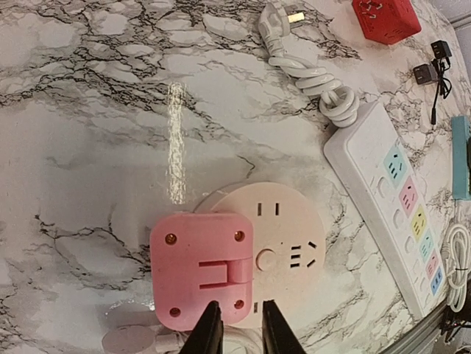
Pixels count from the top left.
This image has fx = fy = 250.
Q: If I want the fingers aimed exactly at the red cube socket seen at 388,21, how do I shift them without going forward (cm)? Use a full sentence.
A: In its own frame, the gripper should go toward the red cube socket seen at 388,21 by 16.9 cm right and 16.7 cm up.
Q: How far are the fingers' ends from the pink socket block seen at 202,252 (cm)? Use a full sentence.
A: The Euclidean distance from the gripper fingertips to the pink socket block seen at 202,252 is 3.9 cm.
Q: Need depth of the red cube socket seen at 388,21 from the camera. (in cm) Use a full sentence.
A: The distance from the camera to the red cube socket seen at 388,21 is 21.0 cm.
